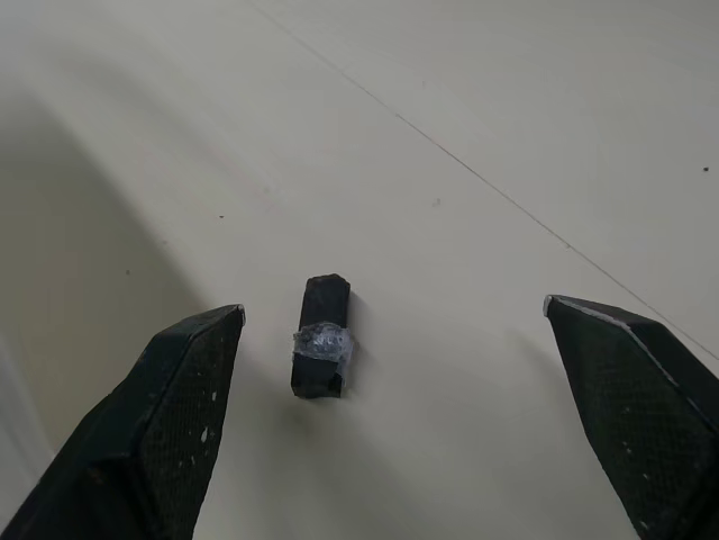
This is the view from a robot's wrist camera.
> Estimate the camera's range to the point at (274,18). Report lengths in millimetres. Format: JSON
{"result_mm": 265}
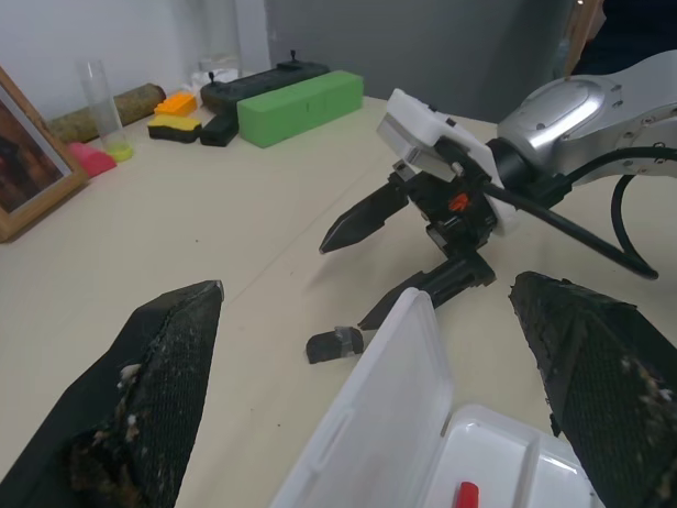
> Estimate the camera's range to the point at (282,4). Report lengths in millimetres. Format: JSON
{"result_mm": 870}
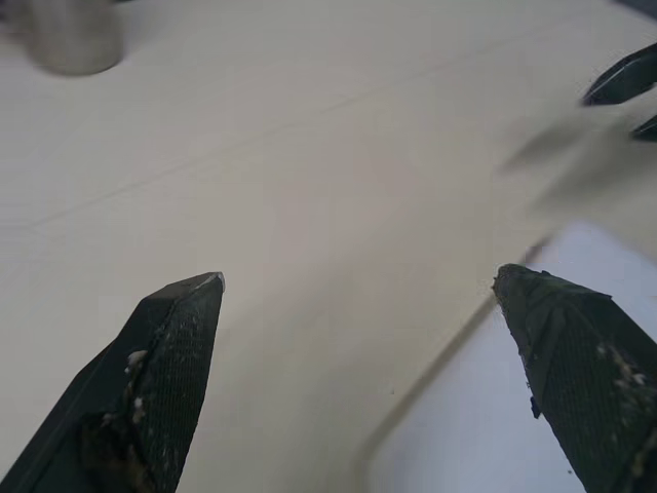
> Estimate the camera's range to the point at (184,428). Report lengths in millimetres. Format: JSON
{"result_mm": 74}
